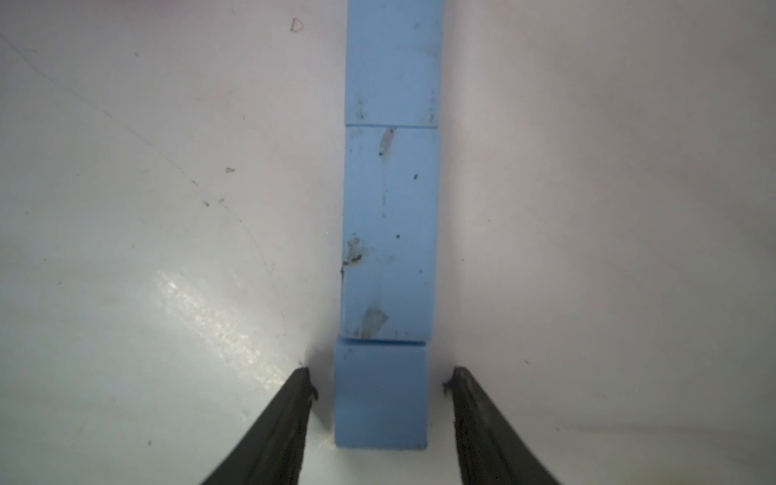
The distance between the lens and the light blue oblong block @ (392,157) is 8.2 cm.
For the light blue oblong block @ (392,157), the width is 2.8 cm.
